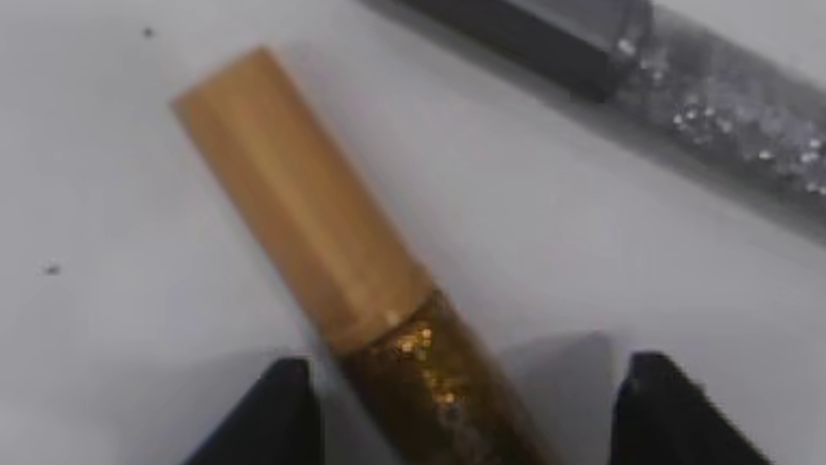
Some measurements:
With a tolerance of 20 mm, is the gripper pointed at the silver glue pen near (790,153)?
No.

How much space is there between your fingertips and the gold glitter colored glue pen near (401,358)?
15 mm.

